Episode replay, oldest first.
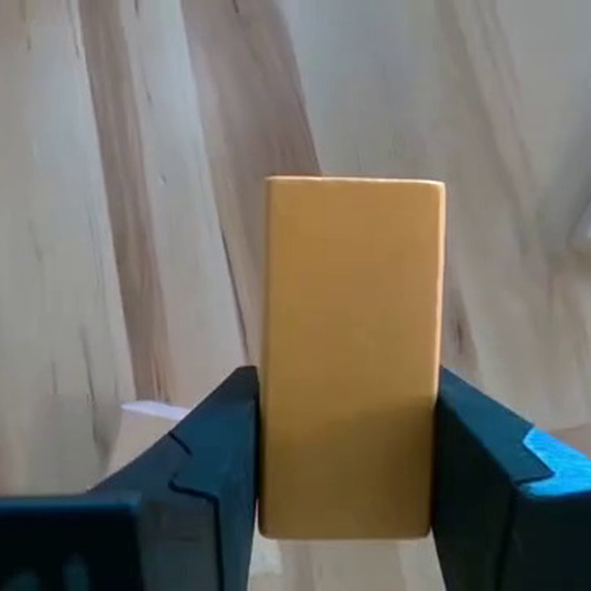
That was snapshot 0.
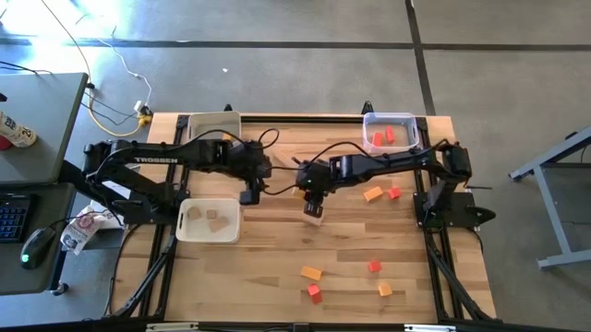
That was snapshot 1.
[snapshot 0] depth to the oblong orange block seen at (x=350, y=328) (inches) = 3
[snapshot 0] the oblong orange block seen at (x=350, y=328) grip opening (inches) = 1
